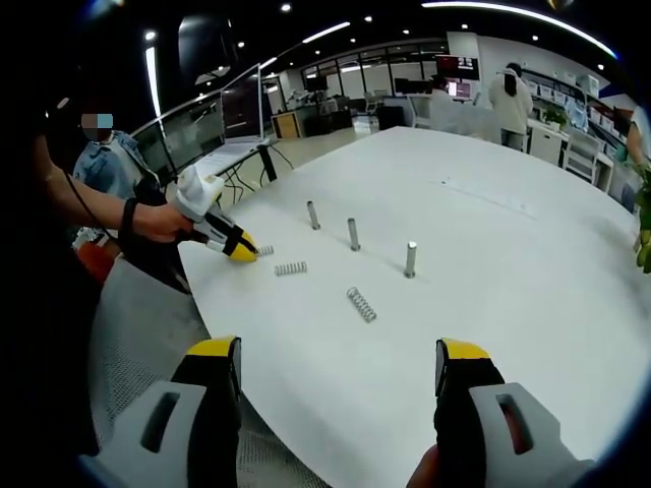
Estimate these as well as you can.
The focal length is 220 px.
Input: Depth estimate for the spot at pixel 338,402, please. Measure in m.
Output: It's 0.184 meters away.
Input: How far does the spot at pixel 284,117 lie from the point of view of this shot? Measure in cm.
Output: Its depth is about 450.0 centimeters.
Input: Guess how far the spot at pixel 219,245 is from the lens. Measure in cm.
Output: Roughly 32.4 centimeters.
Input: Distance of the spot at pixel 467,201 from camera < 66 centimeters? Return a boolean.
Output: true
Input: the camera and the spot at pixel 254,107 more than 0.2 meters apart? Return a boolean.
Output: true
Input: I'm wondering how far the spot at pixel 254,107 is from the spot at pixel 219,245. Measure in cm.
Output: I get 42.2 centimeters.
